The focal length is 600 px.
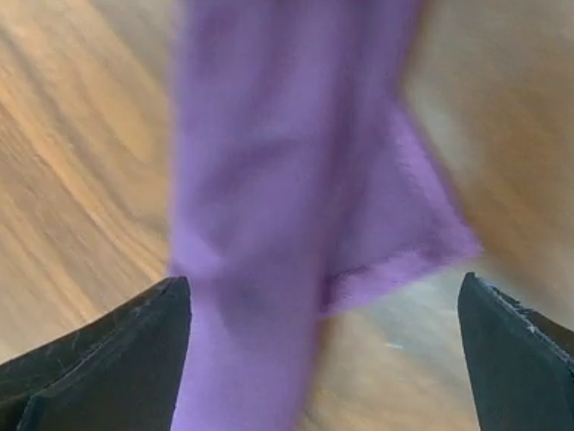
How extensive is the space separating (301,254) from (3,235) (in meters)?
0.141

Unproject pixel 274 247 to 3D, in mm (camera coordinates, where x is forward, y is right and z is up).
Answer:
(176, -4, -9)

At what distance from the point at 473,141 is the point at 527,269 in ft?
0.130

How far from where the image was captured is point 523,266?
163 mm

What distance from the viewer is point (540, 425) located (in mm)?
92

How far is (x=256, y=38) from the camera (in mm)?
162

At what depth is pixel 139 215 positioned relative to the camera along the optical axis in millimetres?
216

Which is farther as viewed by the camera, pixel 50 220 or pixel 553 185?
pixel 50 220

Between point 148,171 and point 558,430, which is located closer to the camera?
point 558,430

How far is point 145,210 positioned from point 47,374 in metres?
0.128

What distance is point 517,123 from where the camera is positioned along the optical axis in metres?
0.149

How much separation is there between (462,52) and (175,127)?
0.299 ft

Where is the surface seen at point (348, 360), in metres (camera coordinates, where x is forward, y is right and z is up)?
(0.200, 0.021, -0.049)

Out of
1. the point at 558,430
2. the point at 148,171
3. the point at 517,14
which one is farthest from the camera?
the point at 148,171

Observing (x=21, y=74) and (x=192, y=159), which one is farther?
(x=21, y=74)

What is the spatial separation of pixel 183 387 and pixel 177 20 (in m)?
0.112

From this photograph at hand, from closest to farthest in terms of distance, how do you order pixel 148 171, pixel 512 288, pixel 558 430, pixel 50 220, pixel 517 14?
pixel 558 430
pixel 517 14
pixel 512 288
pixel 148 171
pixel 50 220

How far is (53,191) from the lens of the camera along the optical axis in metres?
0.229

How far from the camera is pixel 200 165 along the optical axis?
7.11 inches

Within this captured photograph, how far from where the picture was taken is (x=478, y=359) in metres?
0.130

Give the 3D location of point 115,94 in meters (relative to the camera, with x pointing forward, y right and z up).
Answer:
(0.200, -0.056, 0.040)

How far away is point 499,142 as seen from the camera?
153 mm

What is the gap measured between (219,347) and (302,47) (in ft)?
0.303
